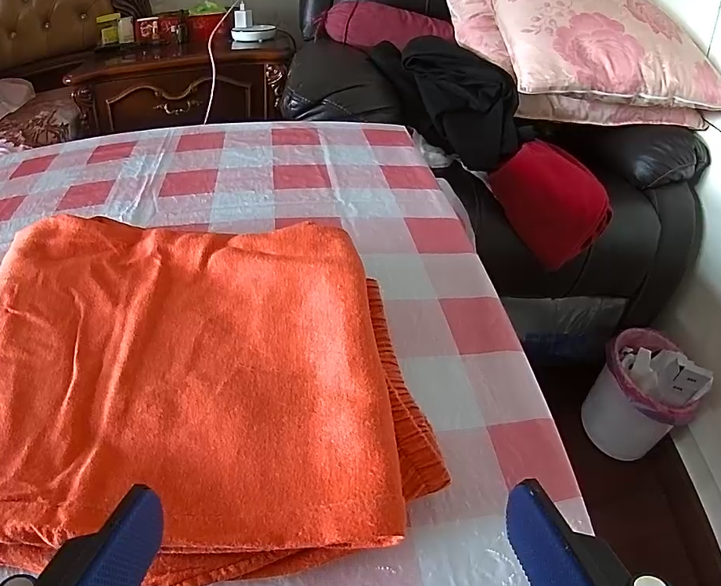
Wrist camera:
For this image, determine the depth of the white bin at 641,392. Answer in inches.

32.4 inches

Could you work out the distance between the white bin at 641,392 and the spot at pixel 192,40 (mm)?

1438 millimetres

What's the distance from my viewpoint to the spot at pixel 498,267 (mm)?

835 millimetres

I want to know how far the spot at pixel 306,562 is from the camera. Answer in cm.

19.4 centimetres

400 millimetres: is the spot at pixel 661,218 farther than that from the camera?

Yes

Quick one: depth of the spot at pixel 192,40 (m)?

1.214 metres

